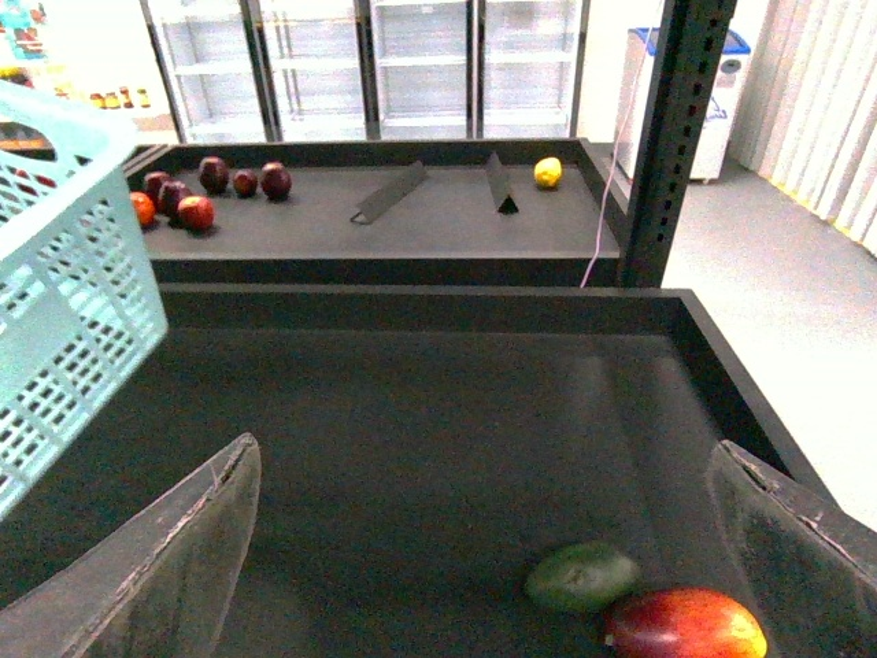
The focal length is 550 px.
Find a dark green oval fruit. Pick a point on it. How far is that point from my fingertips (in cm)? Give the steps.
Where the fingertips would meet: at (480, 458), depth: about 10.0 cm
Dark green oval fruit: at (584, 575), depth: about 46.7 cm
Forward = object depth - fingertip depth = 46.7 - 10.0 = 36.7 cm
Right of the fingertips: about 11.8 cm
Down from the fingertips: about 18.3 cm
Straight-line distance = sqrt(forward^2 + right^2 + down^2) = sqrt(36.7^2 + 11.8^2 + 18.3^2) = 42.7 cm
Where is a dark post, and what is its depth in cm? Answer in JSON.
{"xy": [680, 137], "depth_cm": 71.5}
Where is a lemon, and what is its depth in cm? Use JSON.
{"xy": [548, 173], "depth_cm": 138.0}
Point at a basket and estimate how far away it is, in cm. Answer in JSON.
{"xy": [67, 315], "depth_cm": 34.1}
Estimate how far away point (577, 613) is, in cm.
47.2
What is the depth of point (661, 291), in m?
0.836
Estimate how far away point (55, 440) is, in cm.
36.4
